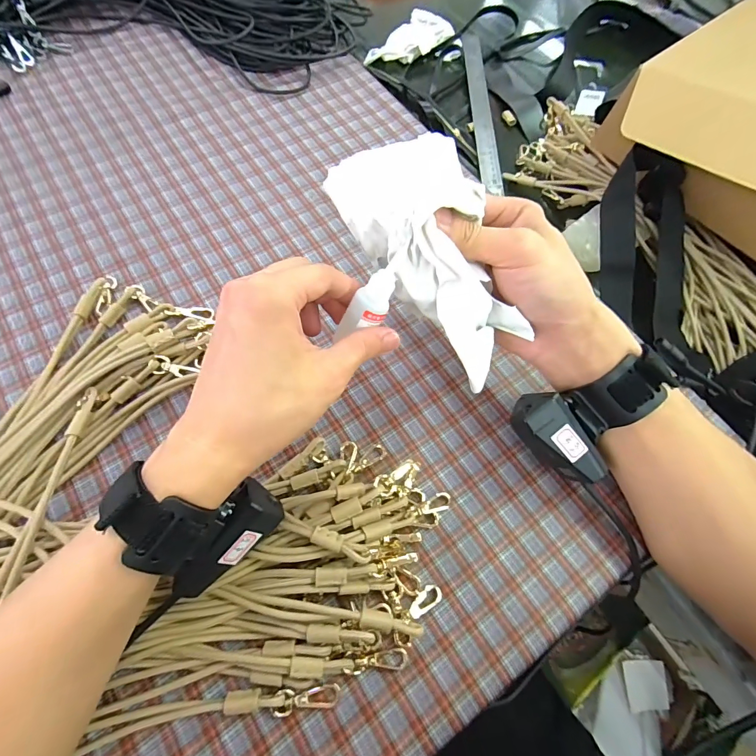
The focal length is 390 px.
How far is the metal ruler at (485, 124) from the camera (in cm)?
52.9
